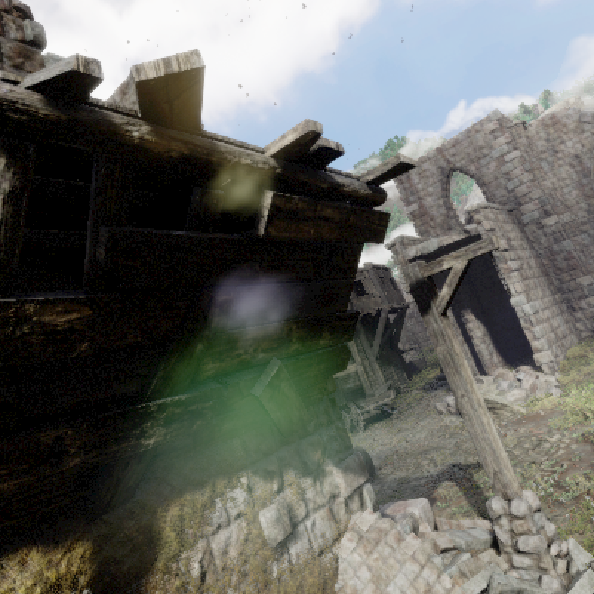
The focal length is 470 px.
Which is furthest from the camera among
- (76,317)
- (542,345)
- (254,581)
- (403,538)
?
(542,345)

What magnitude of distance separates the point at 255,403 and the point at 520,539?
4365mm

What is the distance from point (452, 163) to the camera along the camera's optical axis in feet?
79.4

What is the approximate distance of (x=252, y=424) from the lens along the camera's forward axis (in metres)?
5.87

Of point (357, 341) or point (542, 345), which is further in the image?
point (357, 341)

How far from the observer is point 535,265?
69.8 feet

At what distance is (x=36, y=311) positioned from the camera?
10.1 feet

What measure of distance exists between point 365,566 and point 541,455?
24.2ft

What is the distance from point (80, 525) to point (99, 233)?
245 cm

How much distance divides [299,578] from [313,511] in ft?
2.45

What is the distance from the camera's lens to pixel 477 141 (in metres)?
23.3

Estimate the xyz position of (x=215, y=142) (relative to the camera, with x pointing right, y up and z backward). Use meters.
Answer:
(-0.70, 1.32, -3.86)

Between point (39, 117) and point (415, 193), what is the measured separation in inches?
971

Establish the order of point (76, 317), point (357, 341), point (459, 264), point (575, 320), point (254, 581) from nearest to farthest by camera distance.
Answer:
point (76, 317) → point (254, 581) → point (459, 264) → point (575, 320) → point (357, 341)

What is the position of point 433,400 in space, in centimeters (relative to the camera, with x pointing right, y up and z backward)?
(591, -443, -2272)

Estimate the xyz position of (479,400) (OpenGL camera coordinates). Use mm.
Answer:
(2669, -1481, -7702)

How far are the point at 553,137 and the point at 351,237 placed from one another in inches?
786

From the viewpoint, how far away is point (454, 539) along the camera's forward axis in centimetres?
807

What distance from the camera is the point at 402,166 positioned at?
236 inches

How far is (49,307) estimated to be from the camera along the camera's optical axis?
3.14 m

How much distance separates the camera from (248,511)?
544cm

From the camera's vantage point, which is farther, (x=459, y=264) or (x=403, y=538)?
(x=459, y=264)
